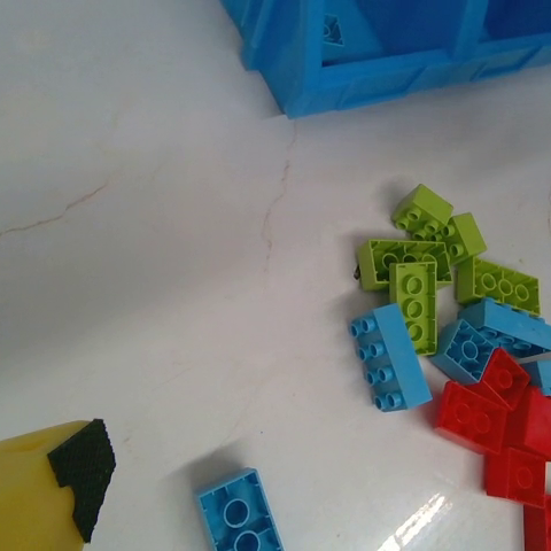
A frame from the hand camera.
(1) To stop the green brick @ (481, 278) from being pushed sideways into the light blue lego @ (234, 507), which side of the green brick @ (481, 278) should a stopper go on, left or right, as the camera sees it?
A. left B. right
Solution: A
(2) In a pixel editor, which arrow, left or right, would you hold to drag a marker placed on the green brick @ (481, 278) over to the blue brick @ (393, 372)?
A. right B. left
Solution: B
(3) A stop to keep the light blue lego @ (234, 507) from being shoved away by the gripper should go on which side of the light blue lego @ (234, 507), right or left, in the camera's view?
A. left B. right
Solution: A
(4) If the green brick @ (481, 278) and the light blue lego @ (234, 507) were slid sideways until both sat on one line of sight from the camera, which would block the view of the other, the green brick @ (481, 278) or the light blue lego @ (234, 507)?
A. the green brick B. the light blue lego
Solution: B
